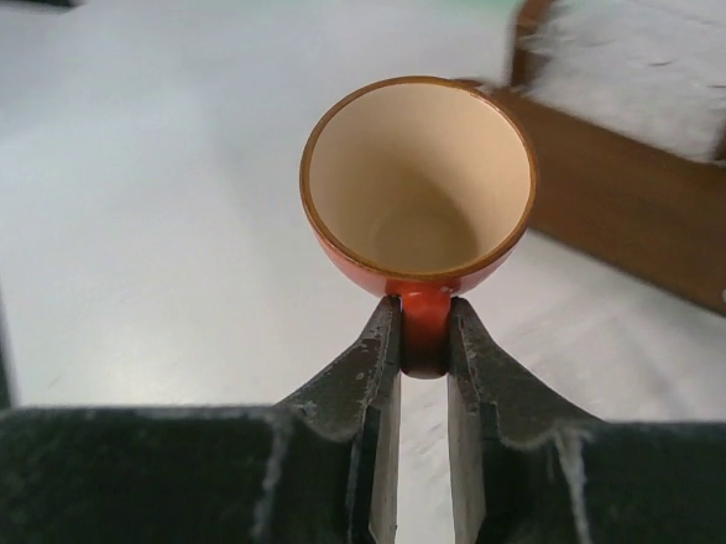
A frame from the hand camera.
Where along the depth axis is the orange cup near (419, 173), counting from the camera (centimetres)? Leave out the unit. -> 15.9
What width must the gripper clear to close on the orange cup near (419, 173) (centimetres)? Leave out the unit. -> 5.8
